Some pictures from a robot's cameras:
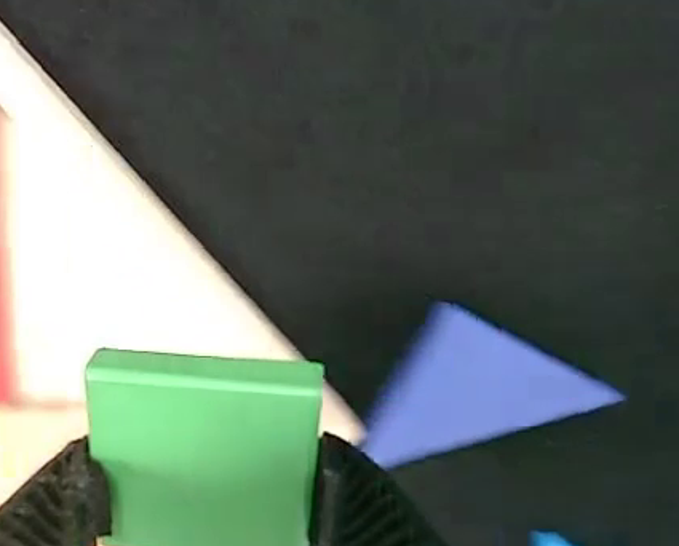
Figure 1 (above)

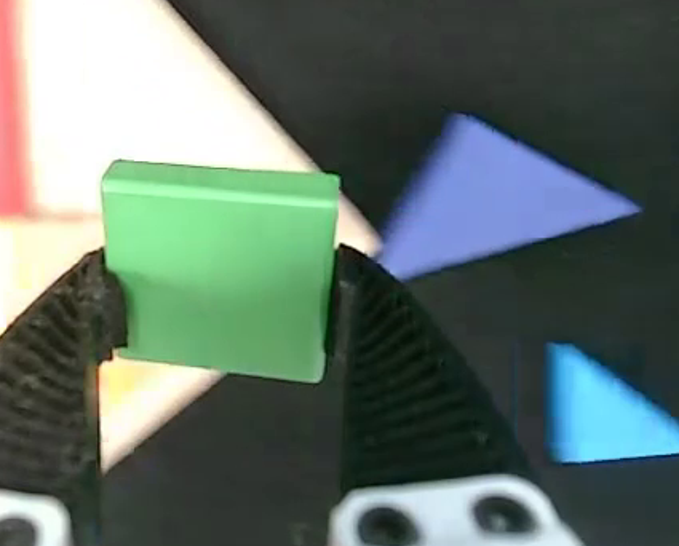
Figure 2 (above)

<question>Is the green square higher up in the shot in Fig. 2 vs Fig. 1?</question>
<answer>Yes</answer>
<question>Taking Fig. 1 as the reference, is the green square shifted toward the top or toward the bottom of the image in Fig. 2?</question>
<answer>Toward the top</answer>
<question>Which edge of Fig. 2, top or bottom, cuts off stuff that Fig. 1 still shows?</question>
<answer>Top</answer>
